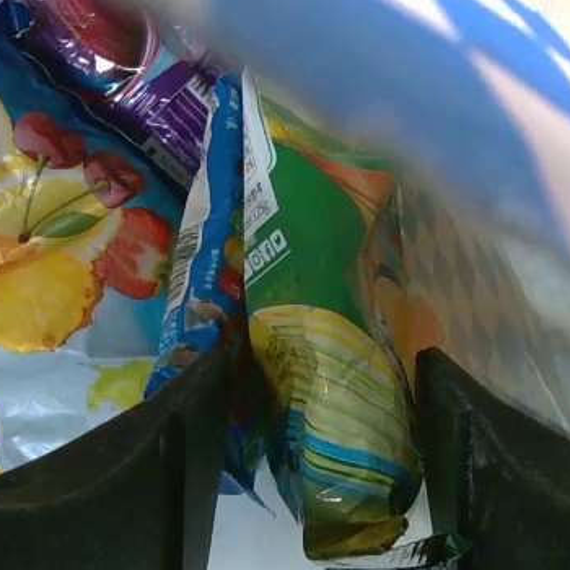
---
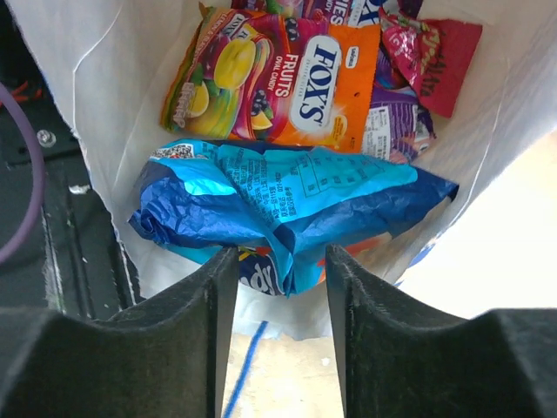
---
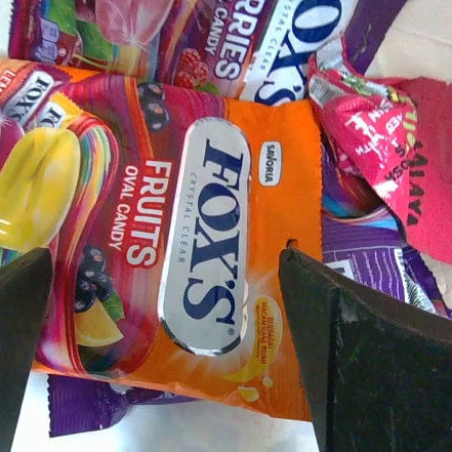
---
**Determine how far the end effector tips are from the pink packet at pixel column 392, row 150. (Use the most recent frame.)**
10.4 centimetres.

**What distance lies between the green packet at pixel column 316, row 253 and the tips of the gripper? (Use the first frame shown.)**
It's 2.9 centimetres.

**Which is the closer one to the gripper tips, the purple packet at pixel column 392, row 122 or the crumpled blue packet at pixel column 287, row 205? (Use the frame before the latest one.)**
It would be the crumpled blue packet.

